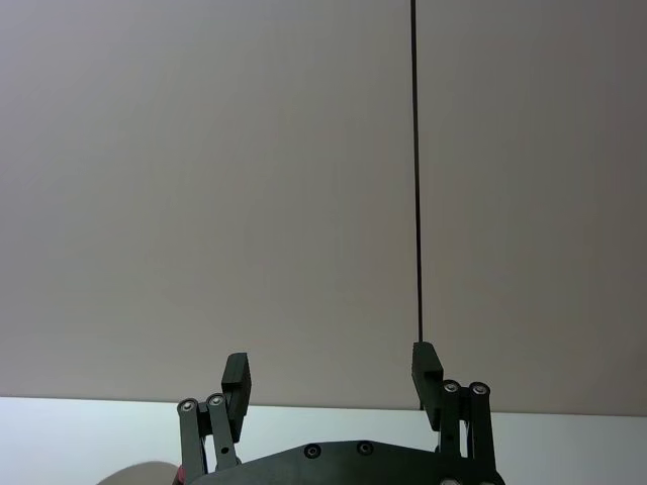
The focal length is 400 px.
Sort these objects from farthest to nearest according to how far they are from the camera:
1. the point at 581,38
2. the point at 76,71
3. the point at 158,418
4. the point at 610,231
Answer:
the point at 158,418 → the point at 76,71 → the point at 610,231 → the point at 581,38

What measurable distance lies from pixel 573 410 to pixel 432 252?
9.94 inches

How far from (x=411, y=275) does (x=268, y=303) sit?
169 millimetres

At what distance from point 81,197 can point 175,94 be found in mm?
174

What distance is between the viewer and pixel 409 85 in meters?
0.366

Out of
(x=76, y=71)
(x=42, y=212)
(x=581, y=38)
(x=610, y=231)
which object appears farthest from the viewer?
(x=42, y=212)

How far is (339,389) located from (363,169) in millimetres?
274

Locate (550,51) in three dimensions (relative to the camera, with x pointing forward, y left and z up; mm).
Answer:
(337, -195, 164)

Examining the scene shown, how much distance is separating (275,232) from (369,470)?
356mm

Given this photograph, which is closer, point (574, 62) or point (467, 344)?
point (574, 62)

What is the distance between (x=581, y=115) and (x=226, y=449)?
15.22 inches

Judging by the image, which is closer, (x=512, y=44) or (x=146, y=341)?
(x=512, y=44)

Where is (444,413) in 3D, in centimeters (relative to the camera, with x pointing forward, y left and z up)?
(12.9, -4.0, -5.6)

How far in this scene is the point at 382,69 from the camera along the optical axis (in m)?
0.366

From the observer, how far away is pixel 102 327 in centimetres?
52.3

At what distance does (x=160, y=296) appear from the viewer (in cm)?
49.1

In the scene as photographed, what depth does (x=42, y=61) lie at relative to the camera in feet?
1.352

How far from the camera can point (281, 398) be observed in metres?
0.514

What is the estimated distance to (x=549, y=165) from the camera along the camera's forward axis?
1.204ft

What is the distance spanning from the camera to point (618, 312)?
1.318 ft

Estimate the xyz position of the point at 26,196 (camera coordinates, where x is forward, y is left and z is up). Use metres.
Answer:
(0.471, 0.353, 0.055)

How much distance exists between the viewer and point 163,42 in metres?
0.388

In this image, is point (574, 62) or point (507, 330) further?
point (507, 330)
